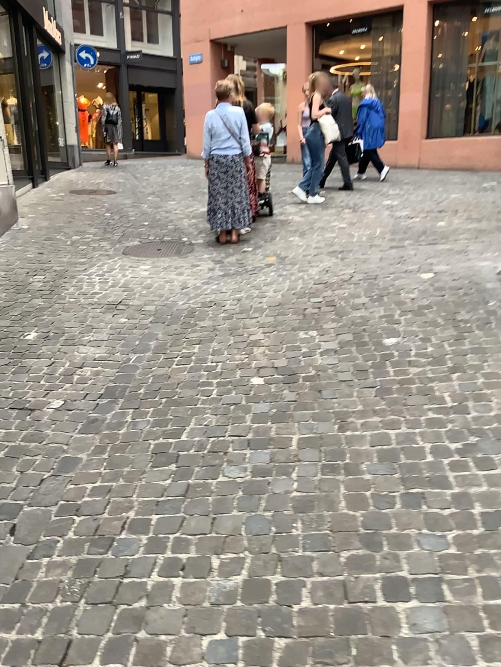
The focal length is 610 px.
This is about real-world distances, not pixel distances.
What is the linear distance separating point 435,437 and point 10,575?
64.7 inches

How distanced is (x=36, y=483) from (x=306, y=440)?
3.61ft

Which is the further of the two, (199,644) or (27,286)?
(27,286)

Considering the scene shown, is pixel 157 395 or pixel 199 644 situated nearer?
pixel 199 644

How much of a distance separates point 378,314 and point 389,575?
226 centimetres

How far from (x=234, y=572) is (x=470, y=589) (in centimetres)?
69

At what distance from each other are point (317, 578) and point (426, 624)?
340 millimetres

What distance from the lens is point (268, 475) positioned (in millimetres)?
2376

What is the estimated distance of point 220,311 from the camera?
425 centimetres

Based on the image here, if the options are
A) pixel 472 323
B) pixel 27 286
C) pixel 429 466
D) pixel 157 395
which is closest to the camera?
pixel 429 466

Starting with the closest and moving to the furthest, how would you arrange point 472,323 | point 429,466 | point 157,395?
point 429,466
point 157,395
point 472,323

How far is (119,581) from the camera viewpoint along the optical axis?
6.25 ft

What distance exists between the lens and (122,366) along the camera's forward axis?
3504 millimetres

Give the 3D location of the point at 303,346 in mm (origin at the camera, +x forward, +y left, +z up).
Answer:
(3534, -305, -73)

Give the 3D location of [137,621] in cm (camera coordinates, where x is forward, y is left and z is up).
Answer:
(176, 32, -82)

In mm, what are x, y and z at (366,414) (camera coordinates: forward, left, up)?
(2729, -517, -364)

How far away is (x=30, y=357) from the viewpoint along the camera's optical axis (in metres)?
3.66

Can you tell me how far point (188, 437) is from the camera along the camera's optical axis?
2700mm

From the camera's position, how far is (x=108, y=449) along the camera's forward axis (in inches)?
105

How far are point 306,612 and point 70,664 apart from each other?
645mm

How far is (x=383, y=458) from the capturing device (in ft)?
7.89

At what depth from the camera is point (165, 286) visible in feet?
16.0

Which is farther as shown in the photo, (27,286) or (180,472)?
(27,286)
